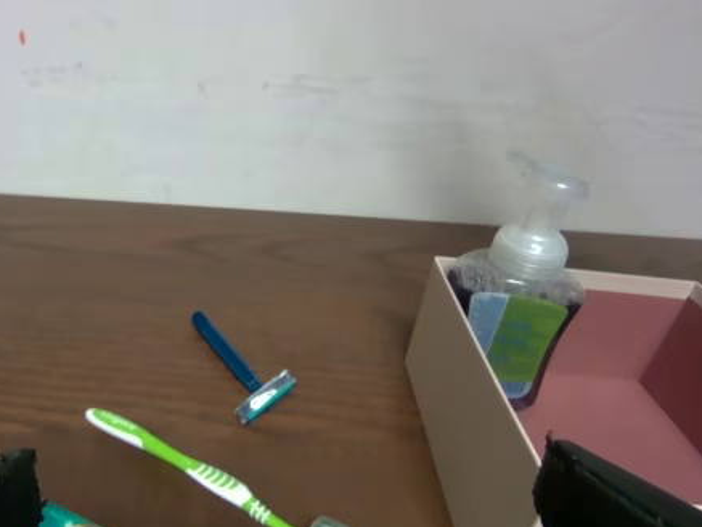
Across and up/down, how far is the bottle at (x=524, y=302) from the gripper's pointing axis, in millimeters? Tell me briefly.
You'd move 145 millimeters right and 71 millimeters down.

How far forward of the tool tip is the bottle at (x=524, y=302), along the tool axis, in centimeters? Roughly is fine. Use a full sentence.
The approach-axis offset between the TCP and the bottle at (x=524, y=302) is 20 centimeters.

